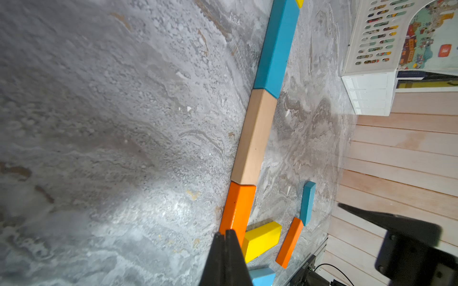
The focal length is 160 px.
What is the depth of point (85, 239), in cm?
8.9
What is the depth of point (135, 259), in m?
0.111
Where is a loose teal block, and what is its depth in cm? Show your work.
Location: (308, 203)
Opposite edges: (303, 225), (310, 181)
Size in pixels = √((310 - 303)² + (225 - 181)²) = 45 px
Real size ≈ 9.2 cm
Distance from the camera = focal length · real size / size in pixels = 160 · 9.2 / 45 = 32.7 cm
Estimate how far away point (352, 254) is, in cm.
64.0
